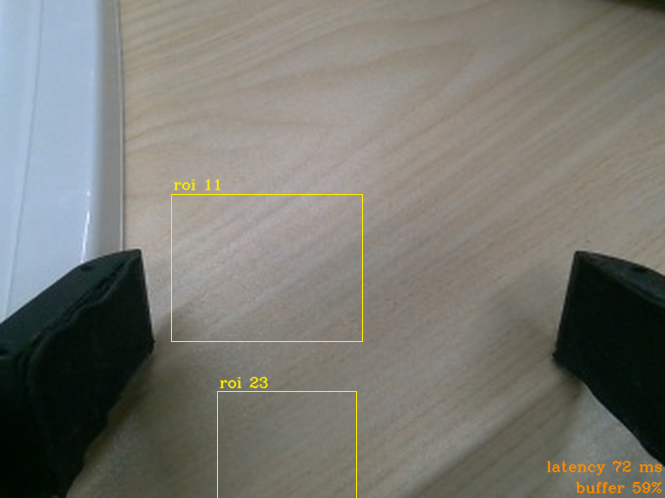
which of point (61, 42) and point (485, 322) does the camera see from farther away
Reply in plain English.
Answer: Point (61, 42) is the more distant one.
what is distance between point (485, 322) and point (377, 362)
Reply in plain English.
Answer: About 3 centimeters.
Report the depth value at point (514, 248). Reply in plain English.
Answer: The camera is 12 centimeters from point (514, 248).
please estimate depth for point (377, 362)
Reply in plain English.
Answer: Its depth is about 10 centimeters.
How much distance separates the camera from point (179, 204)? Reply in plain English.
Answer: About 12 centimeters from the camera.
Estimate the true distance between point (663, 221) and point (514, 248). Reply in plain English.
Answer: It comes to 4 centimeters.
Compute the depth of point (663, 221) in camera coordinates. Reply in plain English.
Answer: Depth: 12 centimeters.
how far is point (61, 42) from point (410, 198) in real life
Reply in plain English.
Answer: That's roughly 12 centimeters.
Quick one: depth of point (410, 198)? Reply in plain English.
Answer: The depth is 12 centimeters.
